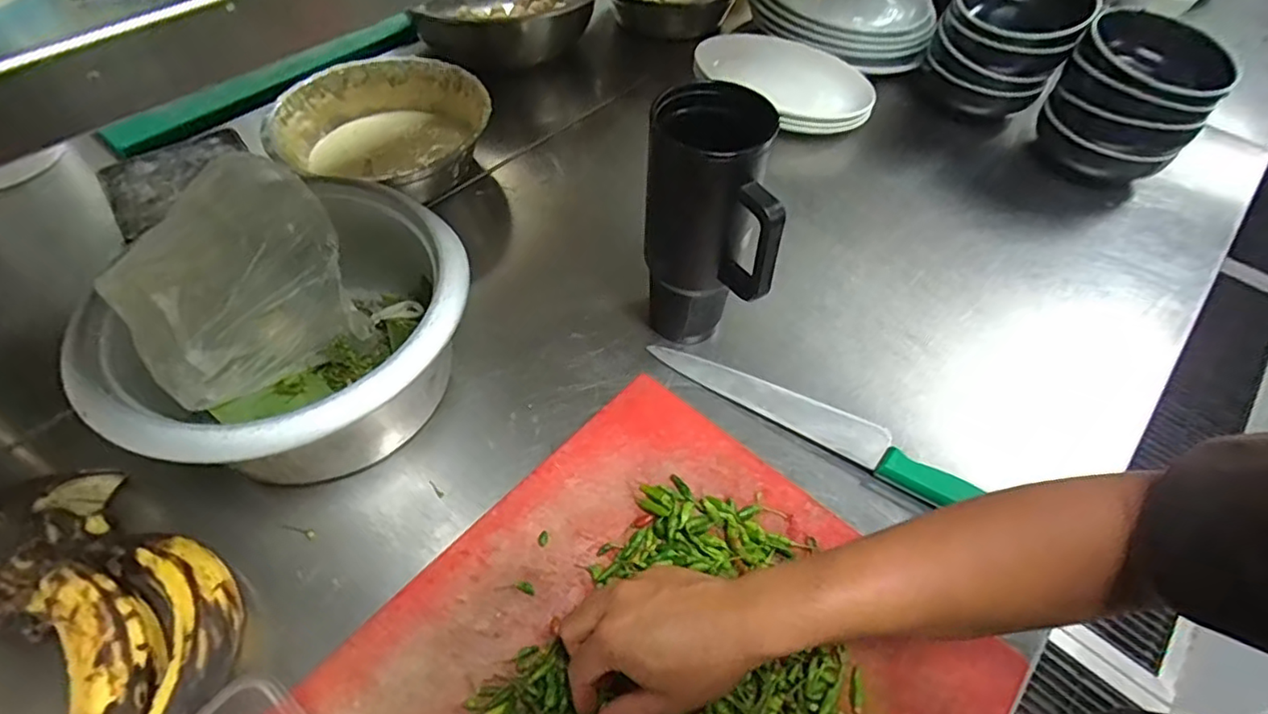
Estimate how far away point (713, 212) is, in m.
0.52
